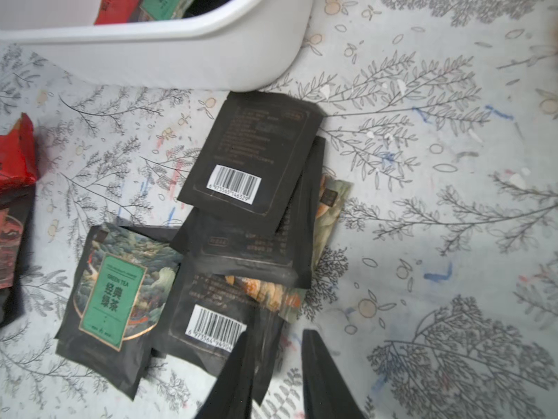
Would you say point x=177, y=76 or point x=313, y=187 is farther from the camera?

Point x=177, y=76.

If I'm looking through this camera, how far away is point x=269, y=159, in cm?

14.3 centimetres.

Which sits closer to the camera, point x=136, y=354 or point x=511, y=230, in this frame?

Point x=511, y=230.

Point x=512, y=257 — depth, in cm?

11.4 centimetres.

